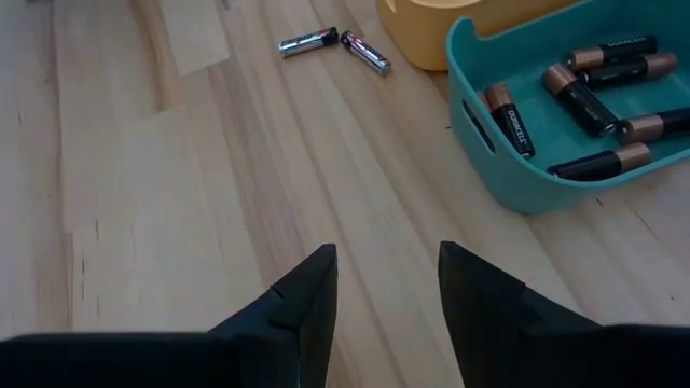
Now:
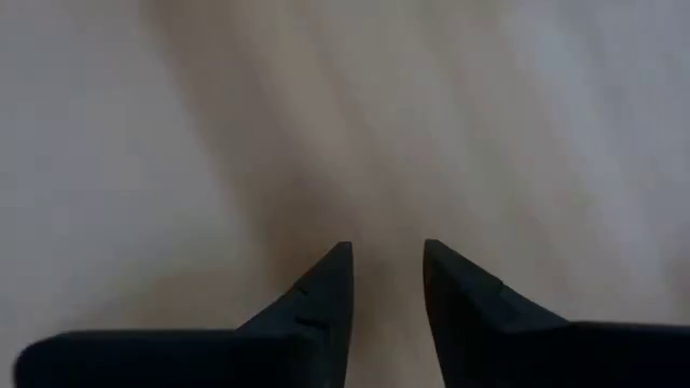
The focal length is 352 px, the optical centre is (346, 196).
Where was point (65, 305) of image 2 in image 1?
out of view
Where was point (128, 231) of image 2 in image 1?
out of view
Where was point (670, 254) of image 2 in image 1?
out of view
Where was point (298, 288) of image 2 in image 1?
on the gripper
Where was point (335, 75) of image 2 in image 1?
[389, 352]
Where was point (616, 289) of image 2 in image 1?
out of view
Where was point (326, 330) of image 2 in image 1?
on the gripper
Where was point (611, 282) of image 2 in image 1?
out of view
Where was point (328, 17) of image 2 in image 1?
[383, 308]
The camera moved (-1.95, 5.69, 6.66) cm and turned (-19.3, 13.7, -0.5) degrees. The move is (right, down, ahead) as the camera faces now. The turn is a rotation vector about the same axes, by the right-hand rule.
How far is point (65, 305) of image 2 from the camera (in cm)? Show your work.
Match in image 1: out of view, so can't triangulate
Estimated depth ≈ 10.7 cm
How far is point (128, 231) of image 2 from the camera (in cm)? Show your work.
Match in image 1: out of view, so can't triangulate
Estimated depth ≈ 11.0 cm
